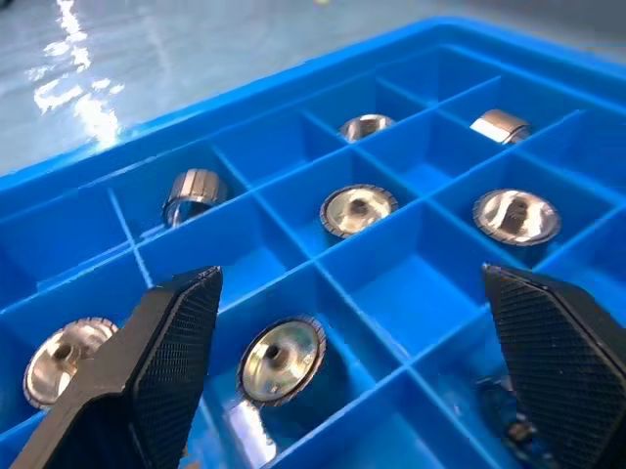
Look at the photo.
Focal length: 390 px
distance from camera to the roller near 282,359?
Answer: The camera is 0.13 m from the roller near 282,359.
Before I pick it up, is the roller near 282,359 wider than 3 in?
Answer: no
